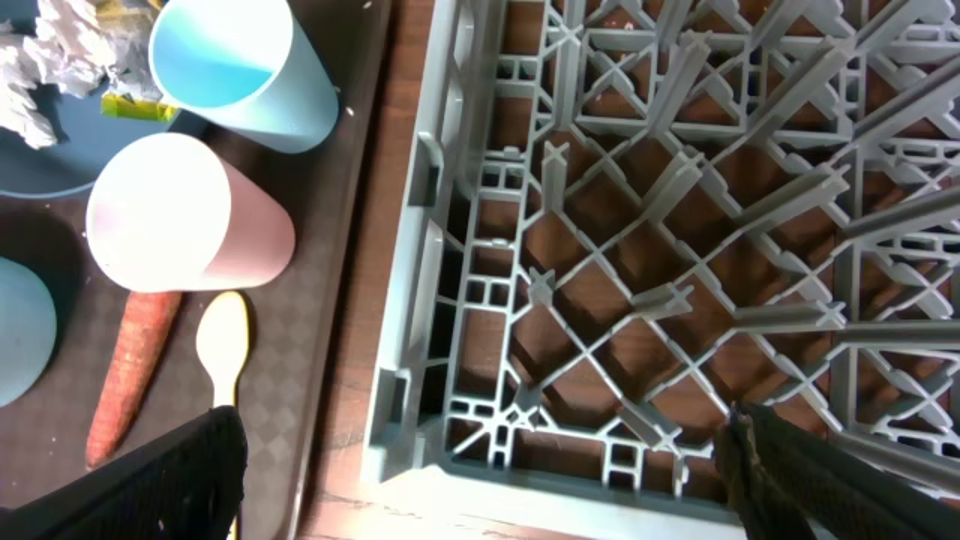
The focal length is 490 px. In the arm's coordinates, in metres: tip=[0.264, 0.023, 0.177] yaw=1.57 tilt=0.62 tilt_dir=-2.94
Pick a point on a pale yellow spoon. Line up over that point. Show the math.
Pale yellow spoon: pixel (225, 323)
Spot straight below the gripper: (521, 388)
Gap right in the picture ≈ -0.181 m
Gap up in the picture ≈ 0.035 m
Picture right, in the arm's axes = (cos(yaw), sin(yaw)) = (cos(1.57), sin(1.57)) = (0.001, 1.000)
Picture up, in the arm's axes = (-sin(yaw), cos(yaw)) = (-1.000, 0.001)
Move = gap right × picture right + gap up × picture up = -0.181 × (0.001, 1.000) + 0.035 × (-1.000, 0.001) = (-0.035, -0.181) m
Target = tip + move = (0.264, 0.023) + (-0.035, -0.181) = (0.229, -0.158) m
Distance to move = √((-0.035)² + (-0.181)²) = 0.184 m
Lined up before moving (within 0.02 m)? 0.184 ≥ 0.02, so no
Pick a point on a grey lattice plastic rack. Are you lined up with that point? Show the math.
Grey lattice plastic rack: pixel (645, 74)
Spot straight below the gripper: (521, 388)
Gap right in the picture ≈ 0.075 m
Gap up in the picture ≈ 0.182 m
Picture right, in the arm's axes = (cos(yaw), sin(yaw)) = (cos(1.57), sin(1.57)) = (0.001, 1.000)
Picture up, in the arm's axes = (-sin(yaw), cos(yaw)) = (-1.000, 0.001)
Move = gap right × picture right + gap up × picture up = 0.075 × (0.001, 1.000) + 0.182 × (-1.000, 0.001) = (-0.182, 0.075) m
Target = tip + move = (0.264, 0.023) + (-0.182, 0.075) = (0.082, 0.098) m
Distance to move = √((-0.182)² + 0.075²) = 0.197 m
Lined up (within 0.02 m)? 0.197 ≥ 0.02, so no
